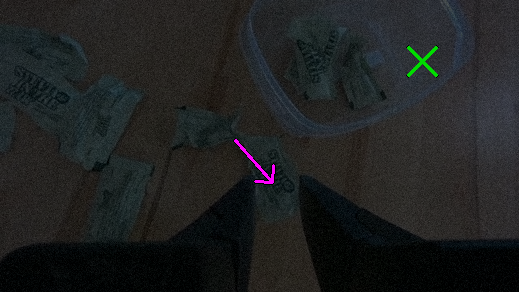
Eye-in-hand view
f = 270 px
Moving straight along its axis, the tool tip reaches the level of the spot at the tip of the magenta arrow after 5.2 cm.
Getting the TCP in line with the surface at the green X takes 12.4 cm right and 4.5 cm up.
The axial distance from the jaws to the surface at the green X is 13.0 cm.
